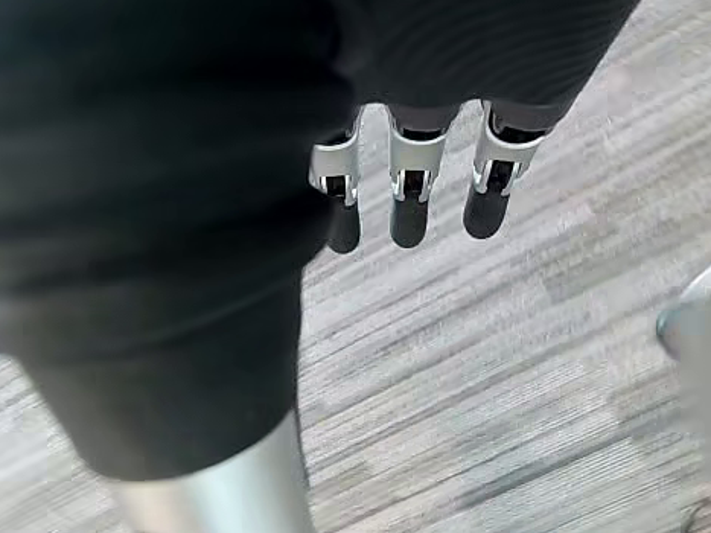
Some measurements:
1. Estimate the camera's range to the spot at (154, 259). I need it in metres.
Approximately 0.054 m
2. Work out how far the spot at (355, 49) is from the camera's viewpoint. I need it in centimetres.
Approximately 6.6 cm
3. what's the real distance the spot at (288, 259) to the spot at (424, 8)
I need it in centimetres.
Approximately 4.1 cm
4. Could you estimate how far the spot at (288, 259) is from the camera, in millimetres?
Approximately 63 mm
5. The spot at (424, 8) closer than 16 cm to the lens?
Yes
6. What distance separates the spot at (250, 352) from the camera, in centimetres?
Approximately 6.5 cm
